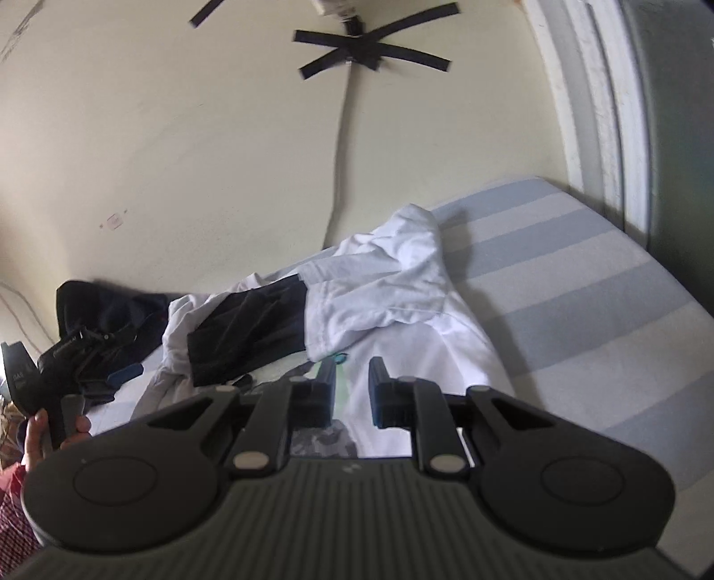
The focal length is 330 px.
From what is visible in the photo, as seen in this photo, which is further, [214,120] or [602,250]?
[214,120]

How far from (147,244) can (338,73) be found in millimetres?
442

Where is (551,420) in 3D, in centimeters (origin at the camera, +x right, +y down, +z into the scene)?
(4.8, 3.1, 6.8)

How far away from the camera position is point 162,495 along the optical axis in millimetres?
42

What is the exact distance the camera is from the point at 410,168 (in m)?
0.426

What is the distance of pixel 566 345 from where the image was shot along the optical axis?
0.223m

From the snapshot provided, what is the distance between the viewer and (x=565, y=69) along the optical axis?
0.302 m

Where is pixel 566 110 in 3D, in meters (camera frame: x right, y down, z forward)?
(0.306, -0.273, 0.352)

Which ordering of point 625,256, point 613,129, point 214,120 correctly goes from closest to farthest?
point 625,256 < point 613,129 < point 214,120

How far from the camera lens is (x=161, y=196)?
466 millimetres

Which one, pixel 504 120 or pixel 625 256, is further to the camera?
pixel 504 120

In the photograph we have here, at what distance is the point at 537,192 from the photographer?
1.185 ft

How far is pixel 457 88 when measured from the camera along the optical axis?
36.1 centimetres

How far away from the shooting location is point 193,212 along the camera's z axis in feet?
1.576

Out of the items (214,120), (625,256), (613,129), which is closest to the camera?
(625,256)

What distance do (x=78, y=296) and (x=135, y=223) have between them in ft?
0.606

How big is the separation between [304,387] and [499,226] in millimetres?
333

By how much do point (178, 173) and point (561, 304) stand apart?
54.5cm

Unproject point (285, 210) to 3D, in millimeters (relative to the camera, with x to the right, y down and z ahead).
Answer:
(-107, -128, 470)

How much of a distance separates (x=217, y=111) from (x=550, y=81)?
0.487 metres

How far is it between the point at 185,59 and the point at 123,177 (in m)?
0.234

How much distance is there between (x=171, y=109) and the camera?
15.29 inches
